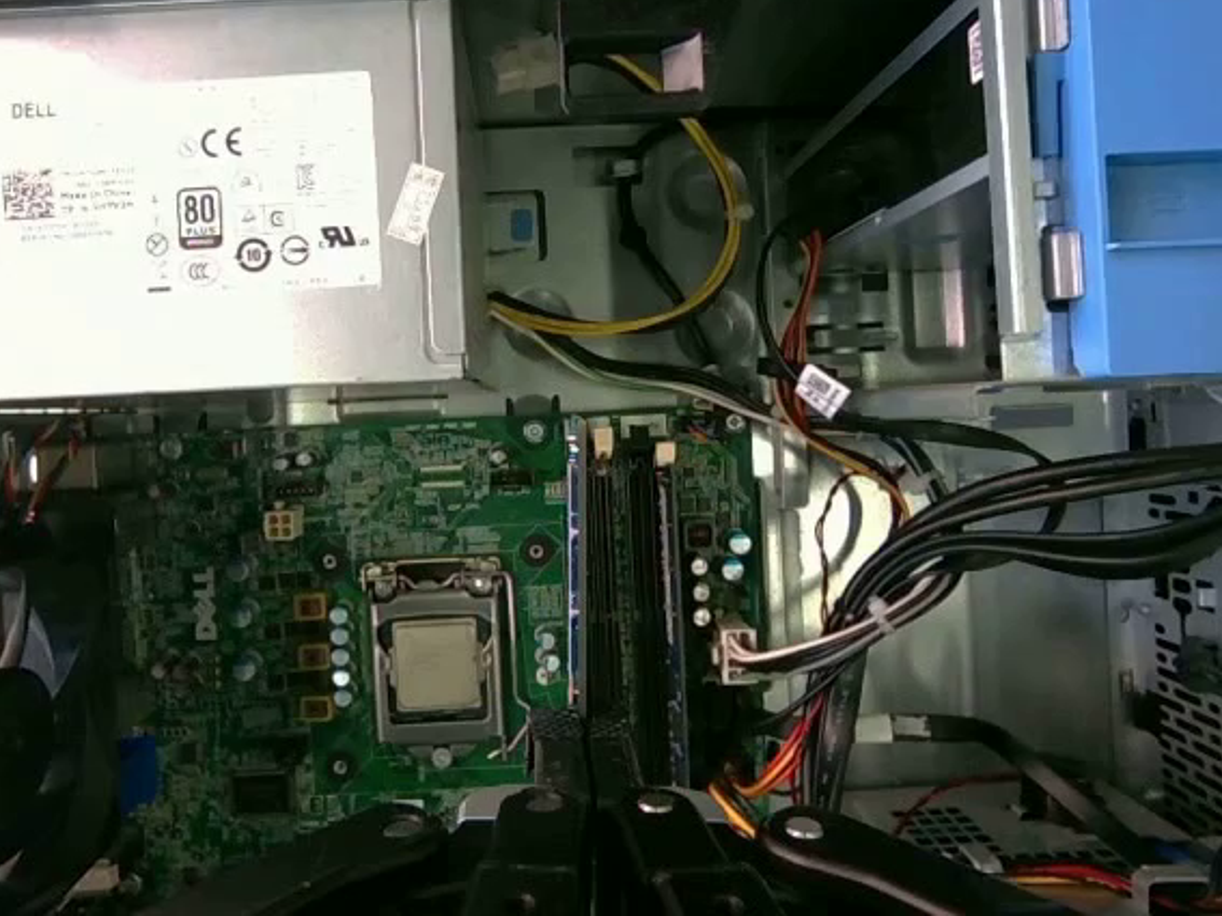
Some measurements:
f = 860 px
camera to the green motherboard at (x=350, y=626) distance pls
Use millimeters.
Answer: about 308 mm
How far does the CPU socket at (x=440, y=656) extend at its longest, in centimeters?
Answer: about 6.7 cm
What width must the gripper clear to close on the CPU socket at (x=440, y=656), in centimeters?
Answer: about 4.7 cm
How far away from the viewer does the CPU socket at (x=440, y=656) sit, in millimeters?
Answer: about 303 mm
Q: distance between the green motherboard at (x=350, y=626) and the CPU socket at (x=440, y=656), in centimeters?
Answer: about 3.5 cm
